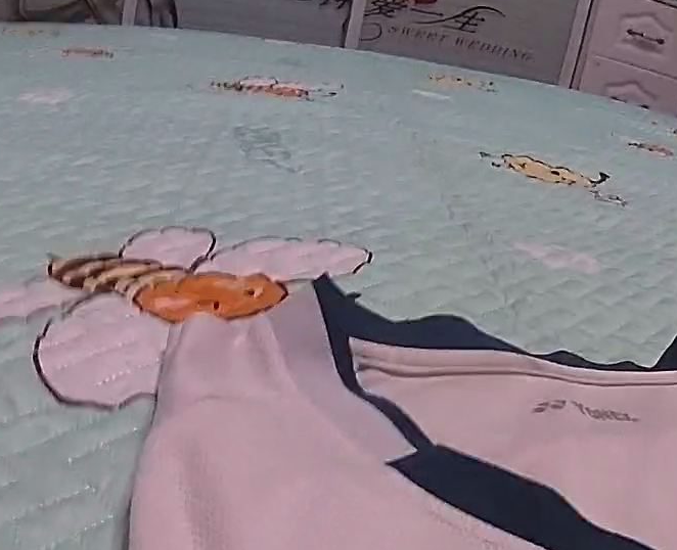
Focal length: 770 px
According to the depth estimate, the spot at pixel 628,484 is 8 in from the camera.
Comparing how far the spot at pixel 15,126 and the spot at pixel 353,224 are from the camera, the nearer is the spot at pixel 353,224.
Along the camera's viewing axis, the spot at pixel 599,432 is 9 in out.
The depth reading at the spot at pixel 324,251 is 15 in.
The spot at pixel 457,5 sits 86 in from the camera.
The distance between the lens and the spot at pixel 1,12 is 83 in.
